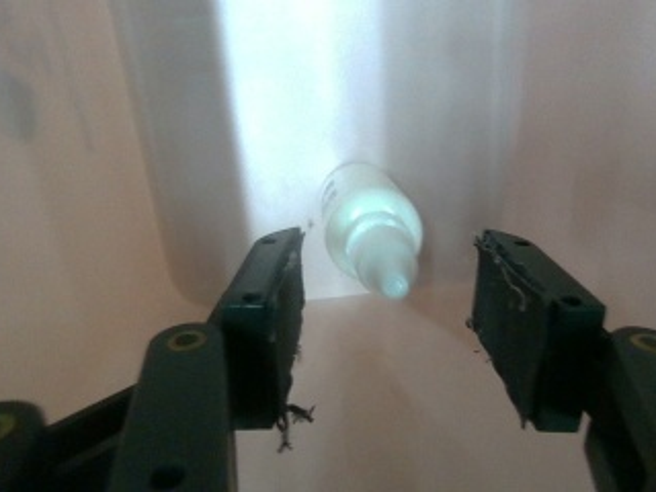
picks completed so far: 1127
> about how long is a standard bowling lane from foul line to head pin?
about 60 feet (18.3 m)
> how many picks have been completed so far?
1127 picks
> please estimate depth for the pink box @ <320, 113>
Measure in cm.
Estimated at 17.2 cm.
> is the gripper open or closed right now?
the gripper is open, with a wide gap between its jaws.
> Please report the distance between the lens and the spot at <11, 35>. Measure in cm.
13.8 cm.
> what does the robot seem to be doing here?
picking up a small bottle
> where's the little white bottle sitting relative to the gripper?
it's in a pale bin, between the two gripper jaws.
